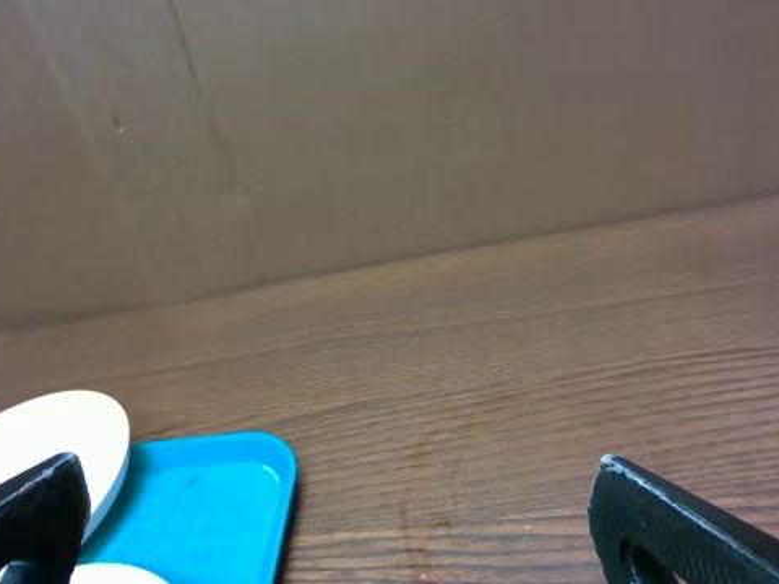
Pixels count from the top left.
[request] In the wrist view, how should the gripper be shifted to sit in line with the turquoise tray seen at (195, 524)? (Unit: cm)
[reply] Slide 8.9 cm left and 20.0 cm down.
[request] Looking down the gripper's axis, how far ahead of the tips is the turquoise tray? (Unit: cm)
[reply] 16.6 cm from the fingertips.
